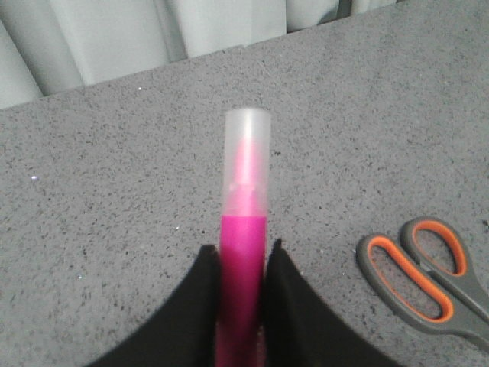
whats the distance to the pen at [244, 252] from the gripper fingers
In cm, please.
1.6 cm

